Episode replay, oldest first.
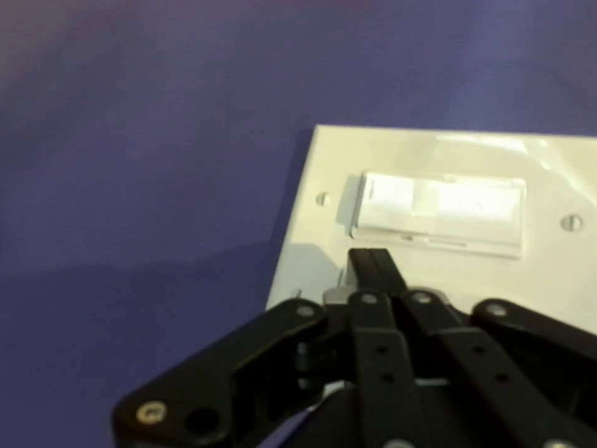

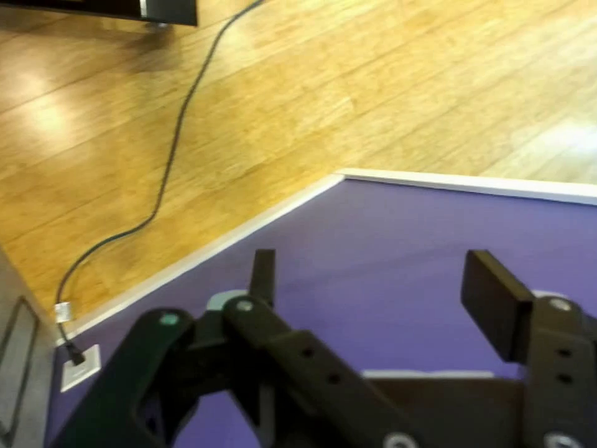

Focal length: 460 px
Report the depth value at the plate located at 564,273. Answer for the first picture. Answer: 6.7 inches
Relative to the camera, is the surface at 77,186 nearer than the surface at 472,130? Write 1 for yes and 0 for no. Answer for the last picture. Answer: 1
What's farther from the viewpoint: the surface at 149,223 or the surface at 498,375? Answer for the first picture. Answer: The surface at 149,223
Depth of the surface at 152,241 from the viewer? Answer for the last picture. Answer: 43.9 inches
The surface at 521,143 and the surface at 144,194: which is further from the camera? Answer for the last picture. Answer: The surface at 521,143
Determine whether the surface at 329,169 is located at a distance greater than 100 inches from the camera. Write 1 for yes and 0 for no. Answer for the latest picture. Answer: 0
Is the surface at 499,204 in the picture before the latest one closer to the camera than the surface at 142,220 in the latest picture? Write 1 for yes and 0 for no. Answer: 1
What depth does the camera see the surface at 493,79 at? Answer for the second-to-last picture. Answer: 8.8 inches
